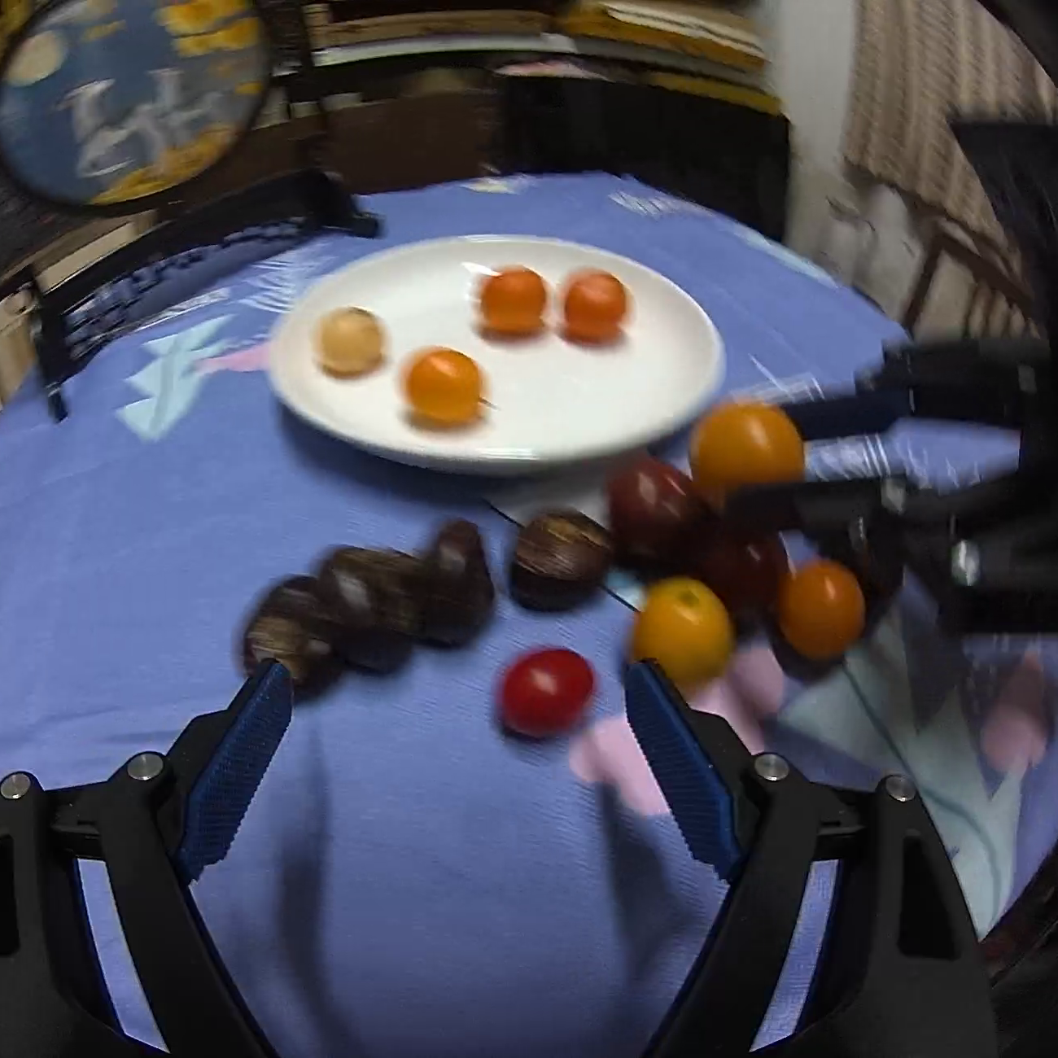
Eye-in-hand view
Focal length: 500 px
Perspective aside, which is larger in reality, the red cherry tomato @ <548, 684> or the small orange fruit @ <444, 383>? -> small orange fruit
For the pale yellow-brown round fruit @ <349, 336>, the stationary target, which direction must the red cherry tomato @ <548, 684> be moved horizontally in the image? -> left
in this photo, which way does the white plate @ <566, 402> have to slide to end up at the pale yellow-brown round fruit @ <349, 336>: right or left? -> left
Judging by the image, which way, down or up, should the white plate @ <566, 402> go to reach the red cherry tomato @ <548, 684>? -> down
From the red cherry tomato @ <548, 684>, which vertical direction in the image leads to the pale yellow-brown round fruit @ <349, 336>? Say up or down. -> up
Answer farther or closer: relative to the camera, which way must the small orange fruit @ <444, 383> move to reach the red cherry tomato @ <548, 684>? -> closer
